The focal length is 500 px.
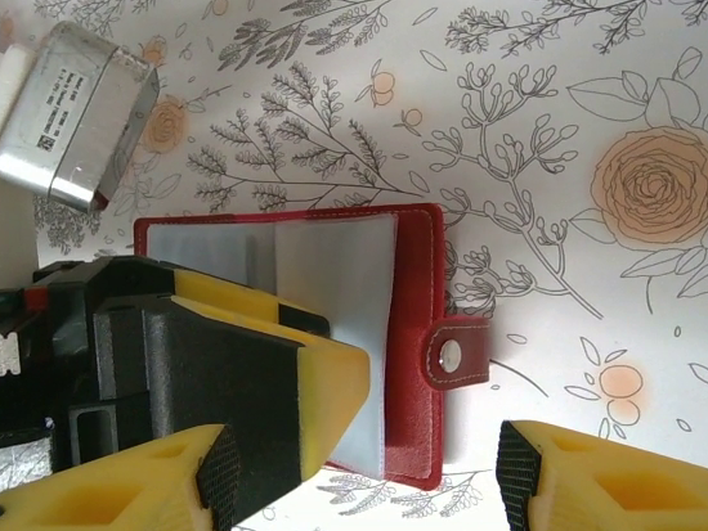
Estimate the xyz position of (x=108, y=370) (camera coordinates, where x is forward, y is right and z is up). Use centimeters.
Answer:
(11.5, -5.6, -2.4)

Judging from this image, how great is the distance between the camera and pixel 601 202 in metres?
0.167

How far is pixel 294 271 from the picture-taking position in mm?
211

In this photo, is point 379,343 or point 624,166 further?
point 379,343

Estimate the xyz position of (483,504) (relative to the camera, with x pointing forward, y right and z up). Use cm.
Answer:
(18.5, 4.8, -8.8)

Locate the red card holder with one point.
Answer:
(417, 332)

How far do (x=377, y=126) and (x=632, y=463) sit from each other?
0.524 feet

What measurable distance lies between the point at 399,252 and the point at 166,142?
0.464 feet

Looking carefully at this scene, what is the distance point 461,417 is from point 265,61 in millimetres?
175

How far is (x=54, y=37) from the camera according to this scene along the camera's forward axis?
4.72 inches

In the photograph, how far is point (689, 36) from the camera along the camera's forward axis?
0.511ft

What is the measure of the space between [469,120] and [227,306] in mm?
113

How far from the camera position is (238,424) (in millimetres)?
121

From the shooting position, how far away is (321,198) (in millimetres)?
215

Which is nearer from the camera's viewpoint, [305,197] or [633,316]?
[633,316]

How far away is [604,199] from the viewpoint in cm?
16.7

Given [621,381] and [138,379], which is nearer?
[138,379]

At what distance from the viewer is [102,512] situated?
7.2 centimetres
